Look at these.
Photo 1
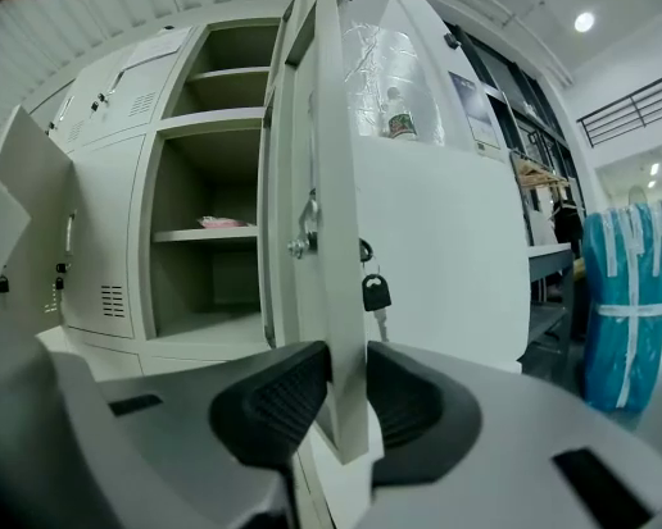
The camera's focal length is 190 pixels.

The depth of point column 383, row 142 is 28.2 cm.
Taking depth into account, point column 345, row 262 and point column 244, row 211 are 68.1 cm apart.
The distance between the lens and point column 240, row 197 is 66.6 cm.
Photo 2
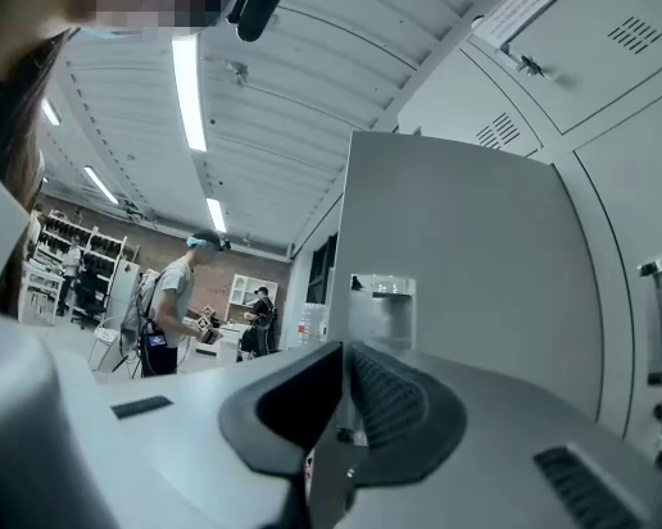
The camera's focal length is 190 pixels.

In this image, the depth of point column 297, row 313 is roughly 368.2 cm.
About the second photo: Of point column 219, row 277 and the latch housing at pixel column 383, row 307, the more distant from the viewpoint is point column 219, row 277.
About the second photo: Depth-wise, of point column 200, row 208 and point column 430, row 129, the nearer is point column 430, row 129.
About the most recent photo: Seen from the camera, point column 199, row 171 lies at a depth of 224.1 cm.
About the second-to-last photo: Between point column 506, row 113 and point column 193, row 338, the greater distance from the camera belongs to point column 506, row 113.
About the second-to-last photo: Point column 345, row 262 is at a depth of 10.7 cm.
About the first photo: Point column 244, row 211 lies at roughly 67.0 cm from the camera.
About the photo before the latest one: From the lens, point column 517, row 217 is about 34.1 cm away.
